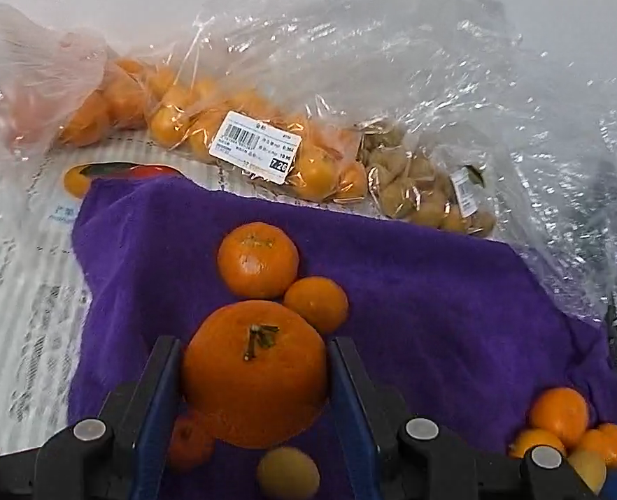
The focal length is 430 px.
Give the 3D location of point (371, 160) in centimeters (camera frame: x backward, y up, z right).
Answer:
(-33.7, 7.1, 5.1)

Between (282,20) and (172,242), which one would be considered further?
(282,20)

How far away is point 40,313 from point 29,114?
0.119 metres

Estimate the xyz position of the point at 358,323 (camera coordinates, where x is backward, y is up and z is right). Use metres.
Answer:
(-0.244, -0.042, 0.029)

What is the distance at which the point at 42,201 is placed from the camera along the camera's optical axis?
0.220 m

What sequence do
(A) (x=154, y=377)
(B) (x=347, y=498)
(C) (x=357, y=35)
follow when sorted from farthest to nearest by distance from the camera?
1. (C) (x=357, y=35)
2. (B) (x=347, y=498)
3. (A) (x=154, y=377)

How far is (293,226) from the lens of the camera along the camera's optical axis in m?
0.243

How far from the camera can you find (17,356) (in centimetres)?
15.8

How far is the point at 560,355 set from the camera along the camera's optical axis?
0.280 metres

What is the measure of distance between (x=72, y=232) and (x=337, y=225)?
0.153 metres

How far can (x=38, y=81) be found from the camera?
0.684 ft

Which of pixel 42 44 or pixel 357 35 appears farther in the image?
pixel 357 35

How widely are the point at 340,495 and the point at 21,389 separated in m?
0.149

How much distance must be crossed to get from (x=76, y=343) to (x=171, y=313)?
0.049m

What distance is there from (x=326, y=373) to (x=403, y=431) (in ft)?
0.124

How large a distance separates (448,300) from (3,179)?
0.292 meters

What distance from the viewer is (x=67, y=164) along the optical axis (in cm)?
25.0

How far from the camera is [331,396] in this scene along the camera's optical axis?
11.3cm

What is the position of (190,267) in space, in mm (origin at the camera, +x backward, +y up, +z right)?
(-213, -9, -60)

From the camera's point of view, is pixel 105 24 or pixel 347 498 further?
pixel 105 24

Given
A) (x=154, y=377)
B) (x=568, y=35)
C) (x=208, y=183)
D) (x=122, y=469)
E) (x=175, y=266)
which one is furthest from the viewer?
(x=568, y=35)

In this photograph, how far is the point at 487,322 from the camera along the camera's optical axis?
0.933 ft

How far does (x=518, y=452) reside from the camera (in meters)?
0.198
